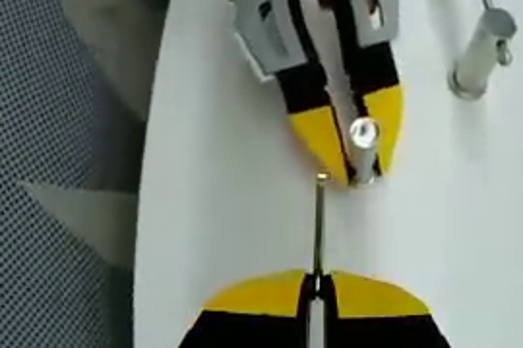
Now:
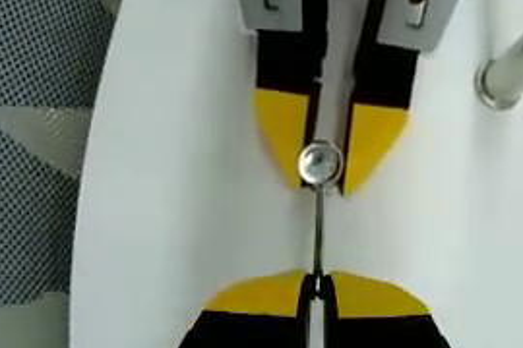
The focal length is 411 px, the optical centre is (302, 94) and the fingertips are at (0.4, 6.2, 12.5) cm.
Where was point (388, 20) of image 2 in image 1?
[360, 30]
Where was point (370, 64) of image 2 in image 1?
[359, 62]
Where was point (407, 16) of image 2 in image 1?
[371, 23]
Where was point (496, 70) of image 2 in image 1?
[462, 67]
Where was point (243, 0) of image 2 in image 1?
[256, 56]
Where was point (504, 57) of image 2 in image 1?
[465, 55]
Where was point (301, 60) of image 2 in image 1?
[313, 83]
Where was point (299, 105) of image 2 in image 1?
[325, 114]
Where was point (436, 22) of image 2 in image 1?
[391, 18]
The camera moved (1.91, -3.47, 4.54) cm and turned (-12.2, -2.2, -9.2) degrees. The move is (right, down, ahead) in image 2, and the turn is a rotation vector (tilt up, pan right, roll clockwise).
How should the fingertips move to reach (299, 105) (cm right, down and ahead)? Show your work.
Match in image 1: (325, 114)
Lens distortion: small
With the camera's turn undone = (325, 114) rotated by (12.2, 2.2, 9.2) degrees = (345, 31)
Shift in y = 31 − 105 = -74 px
Pixels from centre = 31 − 94 = -63 px
Depth = (focal length × move down − pixels from centre × move ahead) ÷ shift = (411 × (-3.47) − (-63) × 4.54) ÷ (-74) = (-1426.17 − (-286.02)) ÷ (-74) = -1140.15 ÷ (-74) = 15.4 cm
Right of the camera = (x − centre x) × depth ÷ focal length = (299 − 302) × 15.4 ÷ 411 = -0.1 cm
Down from the camera = (y − centre y) × depth ÷ focal length = (105 − 94) × 15.4 ÷ 411 = 0.4 cm
Offset = (right, down, depth) − fingertips = (-0.1, 0.4, 15.4) − (0.4, 6.2, 12.5) = (-0.5, -5.8, 2.9) cm
Between the fingers? no
